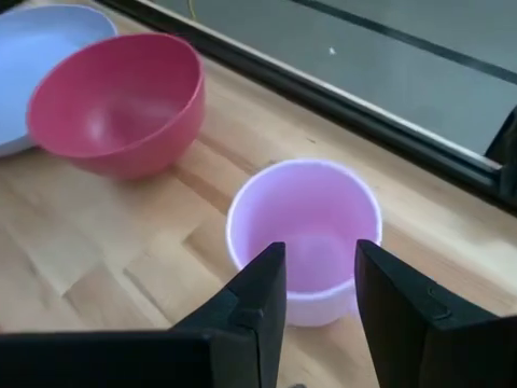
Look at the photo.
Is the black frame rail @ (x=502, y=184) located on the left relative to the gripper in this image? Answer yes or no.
No
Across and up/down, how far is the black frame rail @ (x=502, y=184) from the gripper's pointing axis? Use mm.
You'd move 159 mm to the right and 32 mm down.
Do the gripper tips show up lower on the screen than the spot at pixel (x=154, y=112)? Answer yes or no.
Yes.
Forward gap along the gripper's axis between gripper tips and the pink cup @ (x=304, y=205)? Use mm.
The pink cup @ (x=304, y=205) is 128 mm ahead.
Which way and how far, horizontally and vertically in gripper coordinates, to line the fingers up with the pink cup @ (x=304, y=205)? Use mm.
The in-plane displacement from the gripper axis to the pink cup @ (x=304, y=205) amounts to 2 mm to the right and 35 mm down.
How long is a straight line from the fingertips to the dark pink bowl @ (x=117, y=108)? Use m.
Close to 0.319 m.
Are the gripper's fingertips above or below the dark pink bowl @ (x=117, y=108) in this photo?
The gripper's fingertips appear below the dark pink bowl @ (x=117, y=108) in the photo.
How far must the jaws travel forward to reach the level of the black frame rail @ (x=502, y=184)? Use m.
About 0.162 m.
